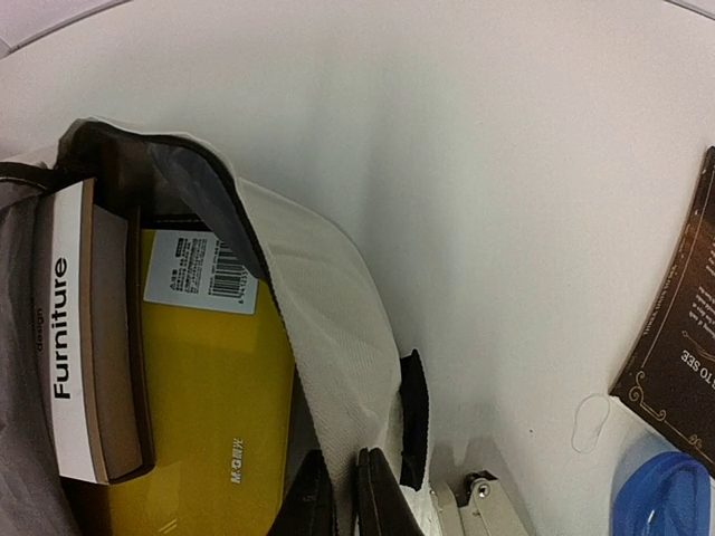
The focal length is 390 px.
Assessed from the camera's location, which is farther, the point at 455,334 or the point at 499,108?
the point at 499,108

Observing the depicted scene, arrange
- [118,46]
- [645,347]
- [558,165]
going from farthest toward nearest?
[118,46] > [558,165] > [645,347]

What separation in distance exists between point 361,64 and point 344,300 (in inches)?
7.09

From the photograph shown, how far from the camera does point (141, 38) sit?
0.988 ft

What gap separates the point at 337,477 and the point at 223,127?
0.242 m

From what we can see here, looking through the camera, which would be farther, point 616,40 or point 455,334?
point 616,40

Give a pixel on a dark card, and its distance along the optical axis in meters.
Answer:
(676,324), 0.171 meters

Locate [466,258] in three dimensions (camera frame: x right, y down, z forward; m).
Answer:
(0.065, -0.006, 0.206)

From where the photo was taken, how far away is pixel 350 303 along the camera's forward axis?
0.169 m

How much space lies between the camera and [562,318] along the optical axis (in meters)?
0.190

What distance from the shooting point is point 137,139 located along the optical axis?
0.159 m

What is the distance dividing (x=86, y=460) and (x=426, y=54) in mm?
325

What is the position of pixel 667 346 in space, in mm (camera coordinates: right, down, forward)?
(186, 46, 169)

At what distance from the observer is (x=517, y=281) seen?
0.653ft

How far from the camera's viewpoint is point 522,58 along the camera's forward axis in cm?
23.4

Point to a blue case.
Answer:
(659, 491)

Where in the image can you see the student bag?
(325,335)

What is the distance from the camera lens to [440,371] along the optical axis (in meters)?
0.194

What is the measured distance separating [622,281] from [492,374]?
0.325 feet

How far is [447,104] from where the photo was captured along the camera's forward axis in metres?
0.231
